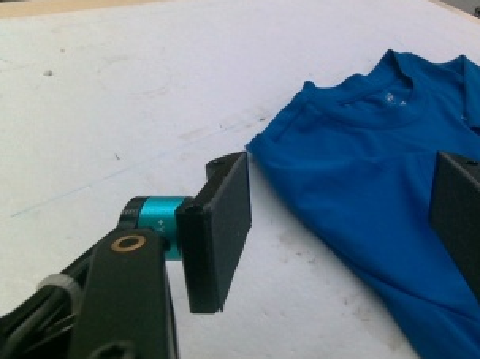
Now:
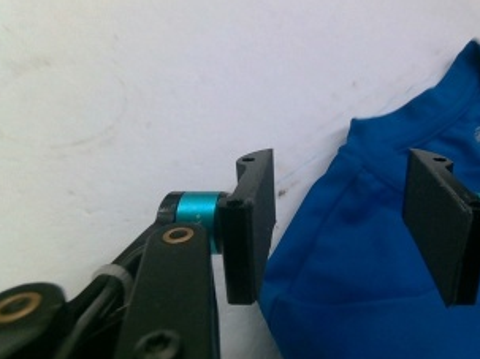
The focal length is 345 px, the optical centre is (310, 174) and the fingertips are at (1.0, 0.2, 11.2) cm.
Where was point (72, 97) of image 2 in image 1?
[140, 73]
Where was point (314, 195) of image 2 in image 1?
[280, 115]
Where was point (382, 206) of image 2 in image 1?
[322, 125]
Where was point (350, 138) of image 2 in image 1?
[303, 89]
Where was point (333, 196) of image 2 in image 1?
[291, 116]
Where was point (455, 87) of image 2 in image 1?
[378, 77]
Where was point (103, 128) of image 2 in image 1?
[159, 87]
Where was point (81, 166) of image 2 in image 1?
[148, 102]
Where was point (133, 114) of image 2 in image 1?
[175, 82]
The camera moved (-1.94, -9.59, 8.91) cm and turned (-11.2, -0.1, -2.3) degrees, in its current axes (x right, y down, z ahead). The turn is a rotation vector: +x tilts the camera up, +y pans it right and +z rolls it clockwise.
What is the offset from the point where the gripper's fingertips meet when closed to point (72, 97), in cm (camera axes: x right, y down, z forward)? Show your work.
Match in image 1: (140, 73)
Lens distortion: small
With the camera's turn undone = (140, 73) rotated by (11.2, 0.1, 2.3) degrees = (132, -13)
Disparity in y = -13 - 97 = -110 px
Pixels from centre = -13 - 174 = -187 px
Depth = (focal length × move down - pixels from centre × move ahead) / disparity = (345 × (-9.59) - (-187) × 8.91) / (-110) = (-3308.55 - (-1666.17)) / (-110) = -1642.38 / (-110) = 14.9 cm
Right of the camera = (x - centre x) × depth / focal length = (72 - 310) × 14.9 / 345 = -10.3 cm
Down from the camera = (y - centre y) × depth / focal length = (97 - 174) × 14.9 / 345 = -3.3 cm
Offset = (right, down, depth) - fingertips = (-10.3, -3.3, 14.9) - (1.0, 0.2, 11.2) = (-11.3, -3.5, 3.7) cm
Between the fingers? no
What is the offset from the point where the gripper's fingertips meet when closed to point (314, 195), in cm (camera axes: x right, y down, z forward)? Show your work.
Match in image 1: (280, 115)
Lens distortion: small
With the camera's turn undone = (280, 115) rotated by (11.2, 0.1, 2.3) degrees = (283, 41)
Disparity in y = 41 - 195 = -154 px
Pixels from centre = 41 - 174 = -133 px
Depth = (focal length × move down - pixels from centre × move ahead) / disparity = (345 × (-9.59) - (-133) × 8.91) / (-154) = (-3308.55 - (-1185.03)) / (-154) = -2123.52 / (-154) = 13.8 cm
Right of the camera = (x - centre x) × depth / focal length = (314 - 310) × 13.8 / 345 = 0.2 cm
Down from the camera = (y - centre y) × depth / focal length = (195 - 174) × 13.8 / 345 = 0.8 cm
Offset = (right, down, depth) - fingertips = (0.2, 0.8, 13.8) - (1.0, 0.2, 11.2) = (-0.8, 0.6, 2.6) cm
Between the fingers? no
